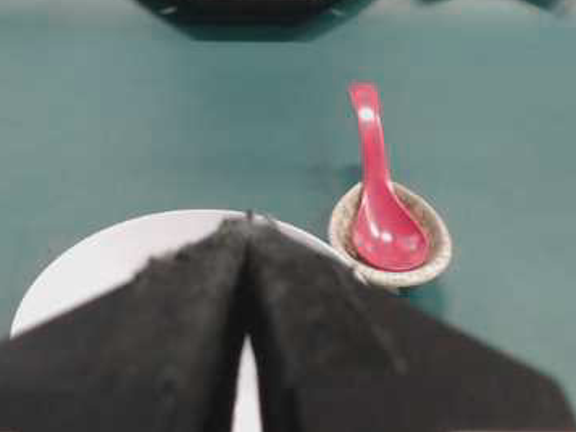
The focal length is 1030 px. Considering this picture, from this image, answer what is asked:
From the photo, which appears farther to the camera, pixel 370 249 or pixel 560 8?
pixel 560 8

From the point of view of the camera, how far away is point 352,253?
0.565 metres

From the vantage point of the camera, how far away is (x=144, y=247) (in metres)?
0.553

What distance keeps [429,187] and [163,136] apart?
179 millimetres

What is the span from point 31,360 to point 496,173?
0.612 metres

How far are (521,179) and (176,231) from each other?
233 mm

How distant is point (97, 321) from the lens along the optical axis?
0.083 meters

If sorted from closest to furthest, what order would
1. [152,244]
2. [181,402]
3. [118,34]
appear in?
[181,402]
[152,244]
[118,34]

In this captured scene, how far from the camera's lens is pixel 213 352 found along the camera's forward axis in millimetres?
90

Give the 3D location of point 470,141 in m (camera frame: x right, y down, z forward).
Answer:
(0.122, -0.050, 0.695)

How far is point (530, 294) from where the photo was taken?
568 mm

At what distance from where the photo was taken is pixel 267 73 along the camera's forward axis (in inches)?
29.81

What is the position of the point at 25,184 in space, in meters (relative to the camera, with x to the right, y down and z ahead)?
(-0.163, -0.020, 0.631)

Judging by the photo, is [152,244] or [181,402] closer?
[181,402]

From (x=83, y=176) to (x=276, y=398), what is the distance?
0.574 metres

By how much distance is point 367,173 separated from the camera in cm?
58.7

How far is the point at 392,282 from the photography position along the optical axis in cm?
54.2

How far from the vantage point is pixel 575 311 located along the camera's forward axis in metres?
0.558

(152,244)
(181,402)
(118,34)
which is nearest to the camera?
(181,402)

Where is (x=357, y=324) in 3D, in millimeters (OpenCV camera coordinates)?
(6, 9, 83)

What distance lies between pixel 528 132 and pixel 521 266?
0.487 feet

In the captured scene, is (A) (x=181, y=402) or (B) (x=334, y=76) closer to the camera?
(A) (x=181, y=402)

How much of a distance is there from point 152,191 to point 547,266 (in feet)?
0.783
